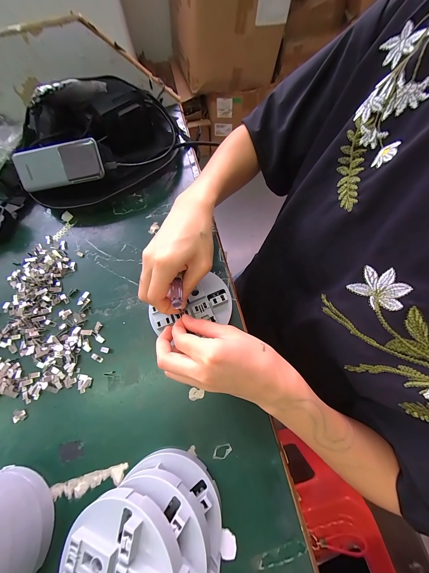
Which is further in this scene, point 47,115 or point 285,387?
point 47,115

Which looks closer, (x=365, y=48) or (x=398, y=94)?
(x=398, y=94)

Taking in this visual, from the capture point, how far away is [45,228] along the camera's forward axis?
1.175 ft

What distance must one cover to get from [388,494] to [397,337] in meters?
0.174

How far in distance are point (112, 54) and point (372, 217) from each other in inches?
19.01

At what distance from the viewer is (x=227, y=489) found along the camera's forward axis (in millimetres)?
218

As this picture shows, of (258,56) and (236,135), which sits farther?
(258,56)

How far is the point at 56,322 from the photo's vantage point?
11.63 inches

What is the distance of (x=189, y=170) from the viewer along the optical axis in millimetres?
393

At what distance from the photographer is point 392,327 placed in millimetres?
178

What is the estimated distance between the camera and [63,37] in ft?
1.130

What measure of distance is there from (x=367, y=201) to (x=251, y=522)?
31.2 centimetres

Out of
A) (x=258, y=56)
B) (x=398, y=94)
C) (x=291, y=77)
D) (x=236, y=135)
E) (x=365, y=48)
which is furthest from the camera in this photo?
(x=258, y=56)

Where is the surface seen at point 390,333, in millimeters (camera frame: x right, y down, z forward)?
(143, 38, 180)

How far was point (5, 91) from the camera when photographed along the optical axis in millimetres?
376

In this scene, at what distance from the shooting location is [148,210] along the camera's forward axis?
35.6 centimetres

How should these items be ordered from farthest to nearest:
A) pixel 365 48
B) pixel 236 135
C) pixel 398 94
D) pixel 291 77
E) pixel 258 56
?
1. pixel 258 56
2. pixel 236 135
3. pixel 291 77
4. pixel 365 48
5. pixel 398 94

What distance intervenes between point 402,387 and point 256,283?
0.645 ft

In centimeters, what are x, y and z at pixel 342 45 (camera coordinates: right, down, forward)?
(11.8, -22.3, 20.4)

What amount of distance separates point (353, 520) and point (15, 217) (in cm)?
82.6

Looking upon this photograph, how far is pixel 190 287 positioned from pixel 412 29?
26.9cm

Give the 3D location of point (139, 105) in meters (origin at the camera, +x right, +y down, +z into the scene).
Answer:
(-0.120, -0.288, 0.351)

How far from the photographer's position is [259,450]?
226mm
